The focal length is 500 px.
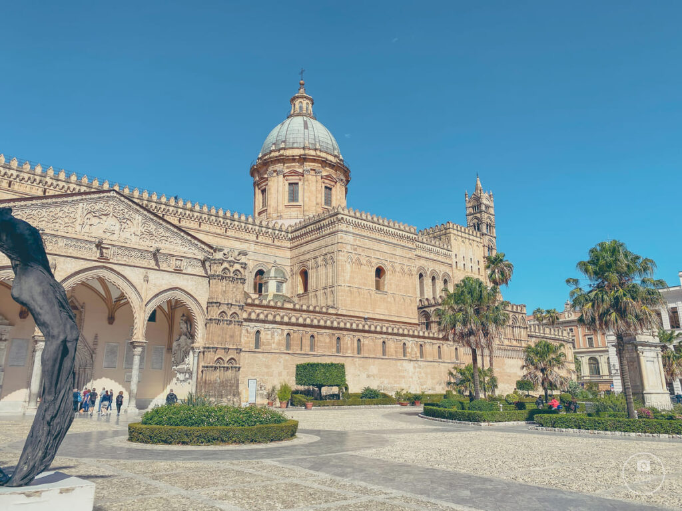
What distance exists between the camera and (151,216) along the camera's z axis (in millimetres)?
28391

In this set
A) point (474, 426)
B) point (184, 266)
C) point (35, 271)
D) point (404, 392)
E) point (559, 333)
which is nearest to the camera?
point (35, 271)

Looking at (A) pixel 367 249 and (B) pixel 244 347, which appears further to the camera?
(A) pixel 367 249

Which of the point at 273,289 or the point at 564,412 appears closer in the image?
the point at 564,412

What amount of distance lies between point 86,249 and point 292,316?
1371 centimetres

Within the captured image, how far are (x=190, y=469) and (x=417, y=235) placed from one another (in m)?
42.5

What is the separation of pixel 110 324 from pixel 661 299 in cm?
2979

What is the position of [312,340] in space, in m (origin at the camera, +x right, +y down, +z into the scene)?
(-1.98, 6.00, 35.34)

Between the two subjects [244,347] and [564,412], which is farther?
[244,347]

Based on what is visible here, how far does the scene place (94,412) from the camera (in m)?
27.3

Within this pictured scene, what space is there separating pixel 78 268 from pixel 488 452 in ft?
70.4

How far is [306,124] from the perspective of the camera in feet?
177

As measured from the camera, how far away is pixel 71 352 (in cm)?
641

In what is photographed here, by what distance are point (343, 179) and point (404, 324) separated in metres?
18.4

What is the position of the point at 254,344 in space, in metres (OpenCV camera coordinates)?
(-5.55, 5.68, 32.22)

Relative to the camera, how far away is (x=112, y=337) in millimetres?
30938

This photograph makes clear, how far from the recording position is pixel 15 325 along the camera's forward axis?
91.4 feet

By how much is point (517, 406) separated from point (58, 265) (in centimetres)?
2526

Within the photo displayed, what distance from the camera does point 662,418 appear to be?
20.5 metres

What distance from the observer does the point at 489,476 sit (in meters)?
9.80

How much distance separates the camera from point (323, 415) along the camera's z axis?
1035 inches

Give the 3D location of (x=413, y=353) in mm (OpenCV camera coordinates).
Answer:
(5985, 8062, 41406)

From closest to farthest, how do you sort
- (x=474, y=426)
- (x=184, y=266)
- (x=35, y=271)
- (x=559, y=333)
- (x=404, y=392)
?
(x=35, y=271) → (x=474, y=426) → (x=184, y=266) → (x=404, y=392) → (x=559, y=333)
